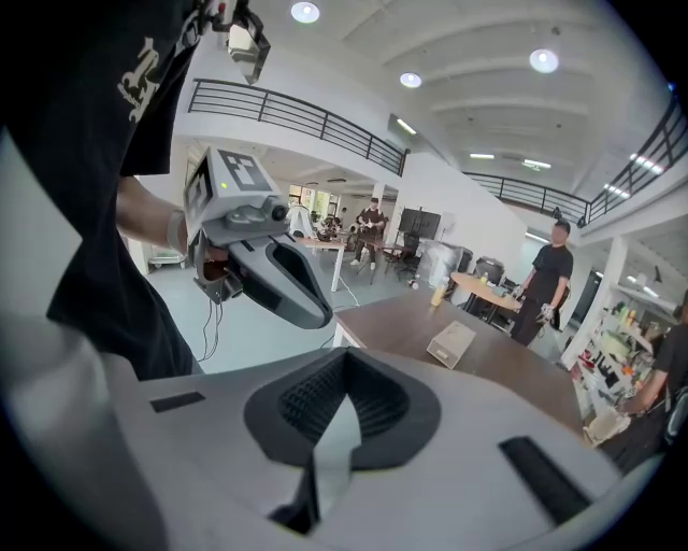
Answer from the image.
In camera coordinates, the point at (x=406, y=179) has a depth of 4.85 metres.
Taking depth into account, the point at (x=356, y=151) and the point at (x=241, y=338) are 4.92 metres apart.
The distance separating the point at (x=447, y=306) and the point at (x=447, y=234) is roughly 3.89 metres.
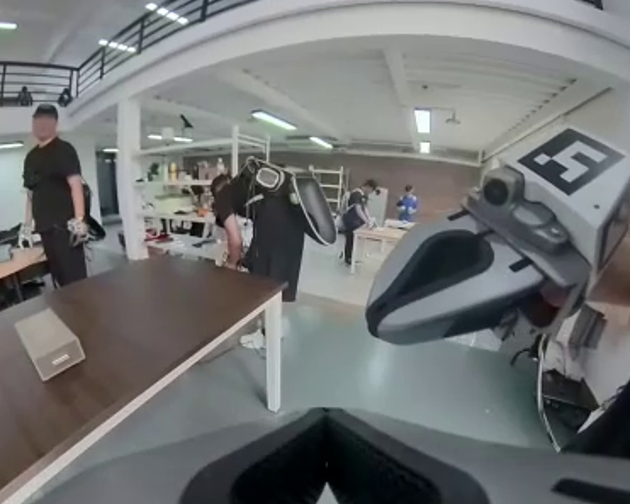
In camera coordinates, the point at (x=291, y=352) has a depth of 1.85 metres.
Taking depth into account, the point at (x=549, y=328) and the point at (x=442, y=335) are 0.09 metres apart.
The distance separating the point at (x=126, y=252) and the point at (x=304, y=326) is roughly 3.18 metres.
